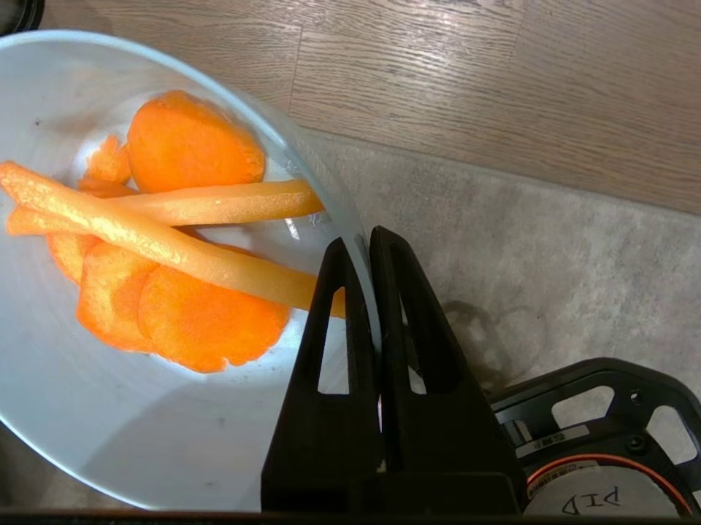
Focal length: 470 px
Operator: Say how much deeper pixel [603, 309] sits than pixel [555, 47]. (in inches)
Robot: 4.3 inches.
Operator: Work out how far pixel [640, 332] is from the camera's viewpoint. (in inches)
Robot: 31.7 inches.
Operator: From the camera, how far is pixel [538, 249] in inches?
Robot: 30.8 inches.
